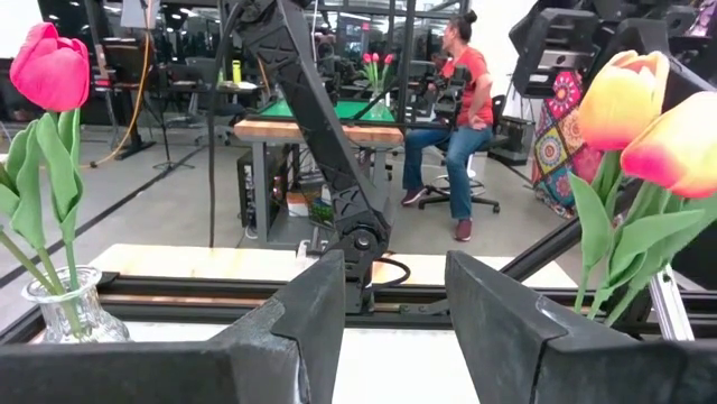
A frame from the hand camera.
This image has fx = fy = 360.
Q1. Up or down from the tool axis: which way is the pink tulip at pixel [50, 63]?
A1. up

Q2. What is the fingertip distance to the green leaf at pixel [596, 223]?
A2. 6.3 inches

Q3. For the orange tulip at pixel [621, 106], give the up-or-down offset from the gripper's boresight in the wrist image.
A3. 1.7 inches up

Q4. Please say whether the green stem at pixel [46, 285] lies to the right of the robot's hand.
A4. no

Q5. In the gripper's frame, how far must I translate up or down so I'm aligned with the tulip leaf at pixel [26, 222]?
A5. 1.4 inches down

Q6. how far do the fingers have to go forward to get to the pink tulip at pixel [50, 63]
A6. 4.1 inches

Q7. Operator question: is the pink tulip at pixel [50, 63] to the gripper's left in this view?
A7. yes

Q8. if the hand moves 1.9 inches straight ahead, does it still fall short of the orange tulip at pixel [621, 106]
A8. yes

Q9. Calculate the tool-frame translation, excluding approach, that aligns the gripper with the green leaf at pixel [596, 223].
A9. 4.9 inches right and 1.0 inches down

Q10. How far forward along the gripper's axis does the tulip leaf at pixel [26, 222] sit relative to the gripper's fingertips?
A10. 4.8 inches

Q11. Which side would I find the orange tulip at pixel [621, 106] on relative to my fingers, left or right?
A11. right

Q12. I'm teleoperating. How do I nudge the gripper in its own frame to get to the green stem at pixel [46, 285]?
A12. 10.0 inches left, 3.8 inches down and 5.5 inches forward

